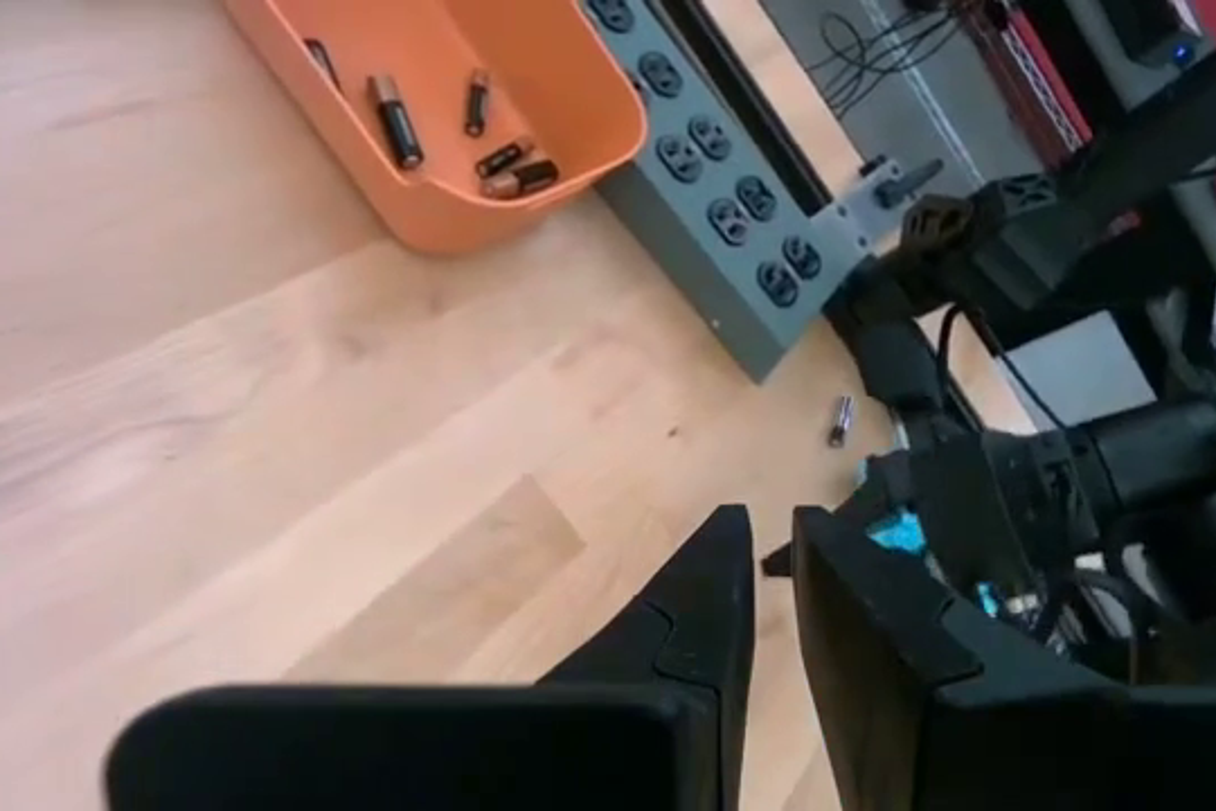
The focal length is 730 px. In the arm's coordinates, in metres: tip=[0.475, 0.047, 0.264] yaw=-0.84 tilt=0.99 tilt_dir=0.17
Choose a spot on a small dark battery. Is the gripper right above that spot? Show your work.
Small dark battery: pixel (397, 127)
Spot straight below the gripper: (325, 672)
Offset right in the picture: about -0.023 m (measured parallel to the ground, though from here the point appears right of the landing spot)
Offset up in the picture: about 0.268 m
Picture right, in the arm's axes = (cos(yaw), sin(yaw)) = (cos(-0.84), sin(-0.84)) = (0.667, -0.745)
Picture up, in the arm's axes = (-sin(yaw), cos(yaw)) = (0.745, 0.667)
Move = offset right * picture right + offset up * picture up = -0.023 * (0.667, -0.745) + 0.268 * (0.745, 0.667) = (0.184, 0.196) m
Target = tip + move = (0.475, 0.047) + (0.184, 0.196) = (0.659, 0.243) m
Length of the move = sqrt(0.184^2 + 0.196^2) = 0.269 m
Lined up (within 0.02 m)? 0.269 >= 0.02, so no
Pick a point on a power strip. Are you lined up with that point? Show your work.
Power strip: pixel (757, 266)
Spot straight below the gripper: (325, 672)
Offset right in the picture: about 0.202 m
Offset up in the picture: about 0.261 m
Picture right, in the arm's axes = (cos(yaw), sin(yaw)) = (cos(-0.84), sin(-0.84)) = (0.667, -0.745)
Picture up, in the arm's axes = (-sin(yaw), cos(yaw)) = (0.745, 0.667)
Move = offset right * picture right + offset up * picture up = 0.202 * (0.667, -0.745) + 0.261 * (0.745, 0.667) = (0.329, 0.024) m
Target = tip + move = (0.475, 0.047) + (0.329, 0.024) = (0.804, 0.071) m
Length of the move = sqrt(0.329^2 + 0.024^2) = 0.330 m
Lined up (within 0.02 m)? 0.330 >= 0.02, so no
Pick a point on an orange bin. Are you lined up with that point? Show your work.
Orange bin: pixel (413, 41)
Spot straight below the gripper: (325, 672)
Offset right in the picture: about -0.026 m (measured parallel to the ground, though from here the point appears right of the landing spot)
Offset up in the picture: about 0.339 m
Picture right, in the arm's axes = (cos(yaw), sin(yaw)) = (cos(-0.84), sin(-0.84)) = (0.667, -0.745)
Picture up, in the arm's axes = (-sin(yaw), cos(yaw)) = (0.745, 0.667)
Move = offset right * picture right + offset up * picture up = -0.026 * (0.667, -0.745) + 0.339 * (0.745, 0.667) = (0.235, 0.245) m
Target = tip + move = (0.475, 0.047) + (0.235, 0.245) = (0.710, 0.292) m
Length of the move = sqrt(0.235^2 + 0.245^2) = 0.339 m
Lined up (within 0.02 m)? 0.339 >= 0.02, so no
